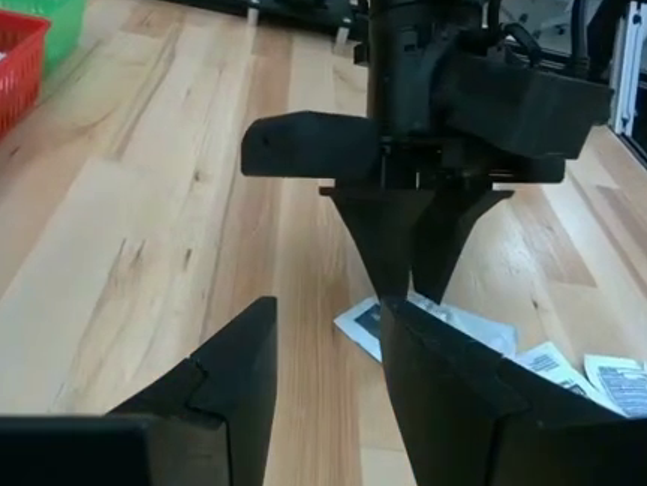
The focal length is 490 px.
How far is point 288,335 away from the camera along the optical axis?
0.249 m

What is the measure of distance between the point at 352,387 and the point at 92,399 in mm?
118

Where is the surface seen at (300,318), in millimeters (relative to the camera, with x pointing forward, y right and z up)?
(259, -13, -40)

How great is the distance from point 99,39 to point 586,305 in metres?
0.458

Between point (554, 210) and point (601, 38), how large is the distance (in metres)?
0.320

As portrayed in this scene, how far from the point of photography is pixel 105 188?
0.968 feet

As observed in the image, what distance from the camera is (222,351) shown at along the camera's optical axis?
0.076 metres

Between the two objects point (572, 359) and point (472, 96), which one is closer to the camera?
point (472, 96)

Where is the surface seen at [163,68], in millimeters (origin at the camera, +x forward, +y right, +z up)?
(427, -145, 158)

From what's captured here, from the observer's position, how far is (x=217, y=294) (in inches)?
10.12

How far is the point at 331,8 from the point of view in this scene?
0.573m

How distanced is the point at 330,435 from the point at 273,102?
30.0 centimetres

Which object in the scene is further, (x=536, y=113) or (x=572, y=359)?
(x=572, y=359)

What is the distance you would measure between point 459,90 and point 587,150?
34.7 centimetres

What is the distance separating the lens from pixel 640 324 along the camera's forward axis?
1.062ft

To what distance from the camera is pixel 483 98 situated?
214 mm

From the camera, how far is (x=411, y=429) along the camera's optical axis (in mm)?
89

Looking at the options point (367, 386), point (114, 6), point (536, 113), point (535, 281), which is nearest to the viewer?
point (536, 113)

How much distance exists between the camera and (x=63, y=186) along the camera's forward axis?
0.287 m

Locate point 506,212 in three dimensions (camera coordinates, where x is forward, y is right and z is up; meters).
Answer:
(0.384, 0.140, 0.024)

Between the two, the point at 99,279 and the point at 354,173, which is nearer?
the point at 354,173

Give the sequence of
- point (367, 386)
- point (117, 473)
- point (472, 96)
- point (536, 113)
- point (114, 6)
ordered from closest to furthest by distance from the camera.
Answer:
1. point (117, 473)
2. point (536, 113)
3. point (472, 96)
4. point (367, 386)
5. point (114, 6)
